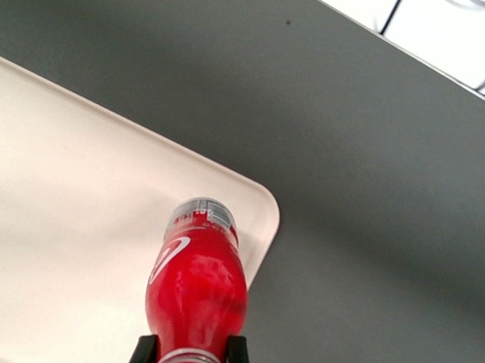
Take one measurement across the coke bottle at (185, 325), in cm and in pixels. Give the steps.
Physical size ≈ 3.8 cm
Endpoints: (147, 321), (238, 332)
Size in pixels = √((238 - 147)² + (332 - 321)²) = 92 px
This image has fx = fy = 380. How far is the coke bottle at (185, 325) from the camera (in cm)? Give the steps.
Distance = focal length · physical size / size in pixels = 380 · 3.8 / 92 = 15.7 cm
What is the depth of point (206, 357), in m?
0.124
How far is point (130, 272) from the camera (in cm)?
36.8
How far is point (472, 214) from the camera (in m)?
0.402
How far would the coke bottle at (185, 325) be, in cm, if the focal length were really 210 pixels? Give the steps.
Distance = focal length · physical size / size in pixels = 210 · 3.8 / 92 = 8.7 cm
